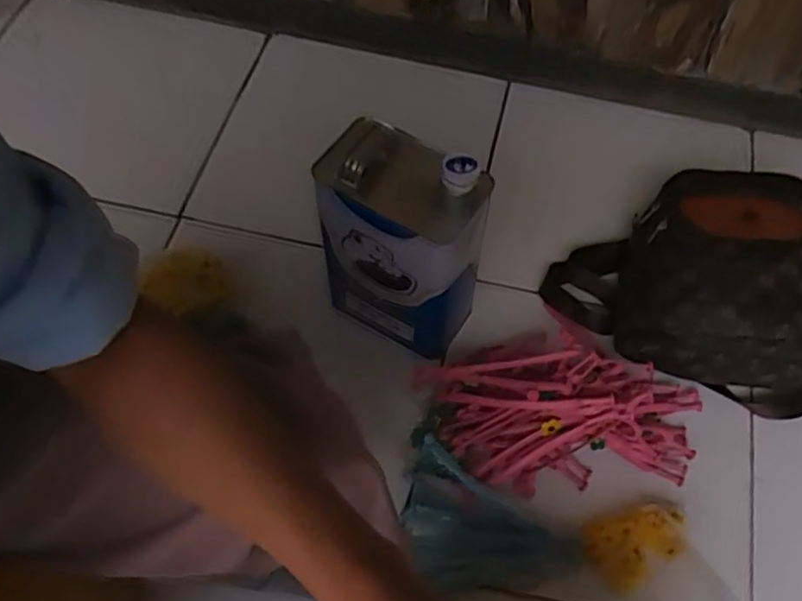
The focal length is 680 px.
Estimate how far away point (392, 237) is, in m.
0.74
